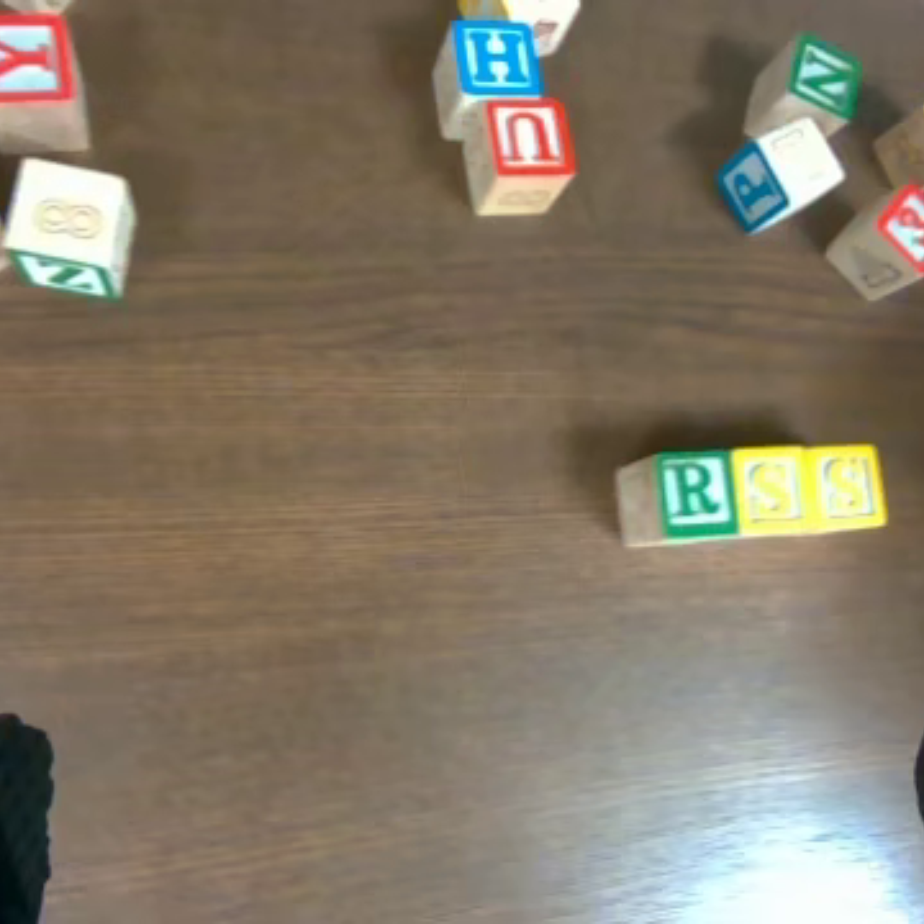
Along the viewing direction, how far away is the yellow-faced cube at (843, 465), in centimeters? -> 30.4
How far apart sideways are the gripper tips and the yellow-faced cube at (843, 465), and in what direction, in centimeters? -> right by 14.1
